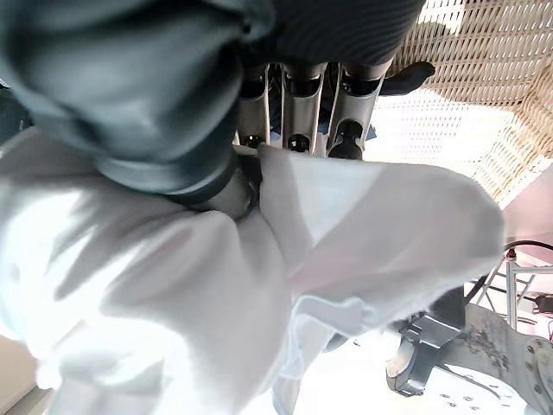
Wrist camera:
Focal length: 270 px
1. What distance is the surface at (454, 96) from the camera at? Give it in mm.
Roughly 362 mm.
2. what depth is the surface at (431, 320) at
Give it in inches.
I'd estimate 6.4 in.
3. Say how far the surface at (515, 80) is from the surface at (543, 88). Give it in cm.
~3.2 cm
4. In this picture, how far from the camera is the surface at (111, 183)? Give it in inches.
About 2.8 in.
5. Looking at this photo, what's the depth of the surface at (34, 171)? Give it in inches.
About 2.7 in.
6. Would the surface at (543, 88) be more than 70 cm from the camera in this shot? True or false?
false
